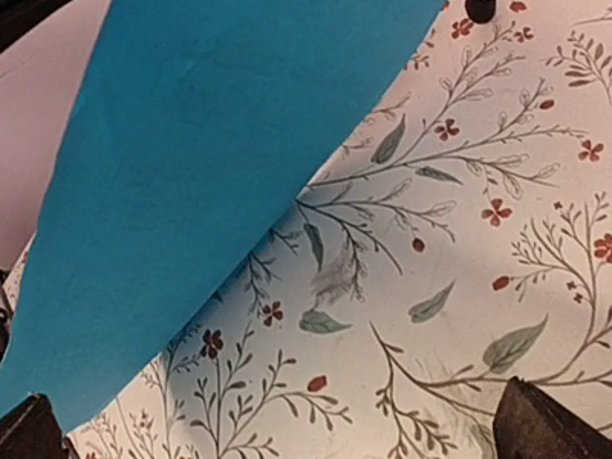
[request] Where's the blue sheet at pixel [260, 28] relative to you, gripper frame, all three ways?
Options: left 0 centimetres, then up 6 centimetres, then forward 8 centimetres | left 0 centimetres, then down 6 centimetres, then forward 8 centimetres
[reply] left 0 centimetres, then up 6 centimetres, then forward 8 centimetres
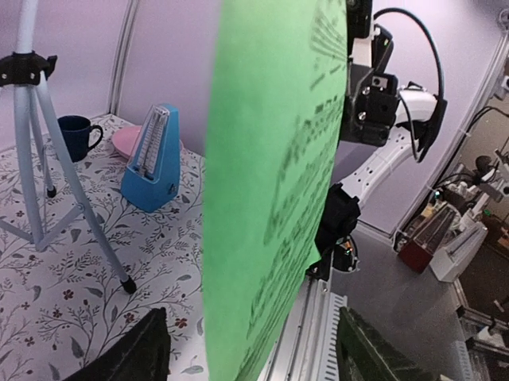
[request] Where's the tripod relative to you, gripper frame, all three ways?
Options: right 22 centimetres, then down 10 centimetres, then forward 15 centimetres | left 22 centimetres, then up 10 centimetres, then forward 15 centimetres | left 22 centimetres, then down 10 centimetres, then forward 15 centimetres | right 22 centimetres, then up 10 centimetres, then forward 15 centimetres
[reply] left 22 centimetres, then up 10 centimetres, then forward 15 centimetres
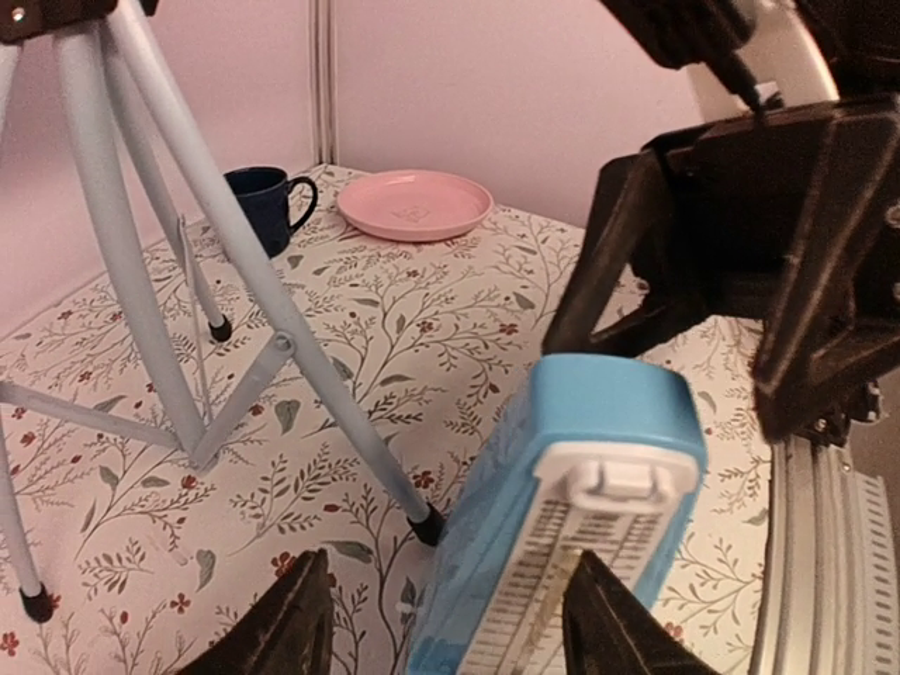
[request] Where's the tripod relative to you, gripper frame, all three ways?
Options: right 13 centimetres, then down 12 centimetres, then forward 10 centimetres | right 13 centimetres, then up 12 centimetres, then forward 10 centimetres | left 13 centimetres, then down 12 centimetres, then forward 10 centimetres | left 13 centimetres, then up 12 centimetres, then forward 10 centimetres
[reply] left 13 centimetres, then up 12 centimetres, then forward 10 centimetres
